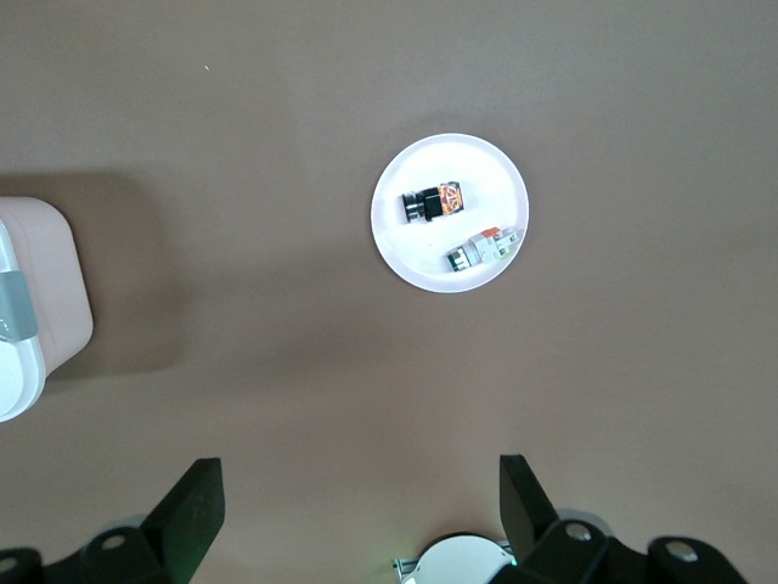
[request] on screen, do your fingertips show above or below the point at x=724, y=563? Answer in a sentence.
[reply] The fingertips appear above the point at x=724, y=563 in the image.
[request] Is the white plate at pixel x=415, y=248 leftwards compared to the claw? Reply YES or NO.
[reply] NO
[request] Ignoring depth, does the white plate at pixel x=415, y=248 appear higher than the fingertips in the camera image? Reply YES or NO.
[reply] YES.
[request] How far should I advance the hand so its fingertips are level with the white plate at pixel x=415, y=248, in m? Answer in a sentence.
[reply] The approach-axis offset between the TCP and the white plate at pixel x=415, y=248 is 0.417 meters.
